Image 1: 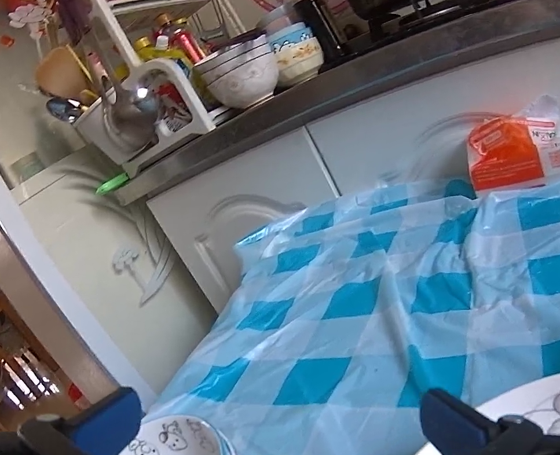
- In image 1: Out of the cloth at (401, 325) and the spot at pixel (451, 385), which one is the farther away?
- the cloth at (401, 325)
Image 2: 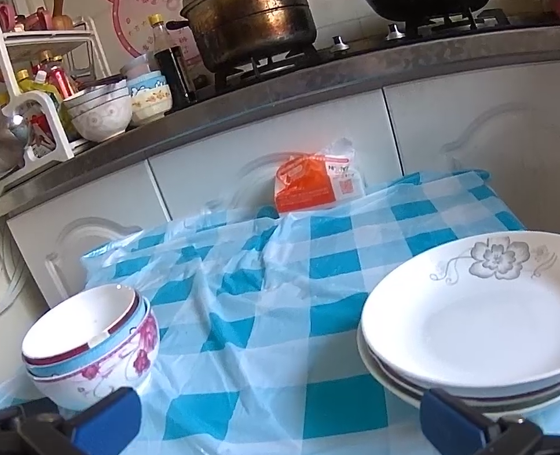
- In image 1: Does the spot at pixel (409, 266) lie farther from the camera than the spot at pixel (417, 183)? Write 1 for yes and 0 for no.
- 0
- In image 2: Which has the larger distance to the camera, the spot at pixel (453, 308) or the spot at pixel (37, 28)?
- the spot at pixel (37, 28)
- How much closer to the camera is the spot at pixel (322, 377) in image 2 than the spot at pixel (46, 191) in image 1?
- 45.4 cm
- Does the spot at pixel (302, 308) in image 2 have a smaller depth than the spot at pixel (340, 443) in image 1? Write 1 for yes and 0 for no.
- 0
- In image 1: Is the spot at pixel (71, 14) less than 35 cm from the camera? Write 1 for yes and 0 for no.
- 0
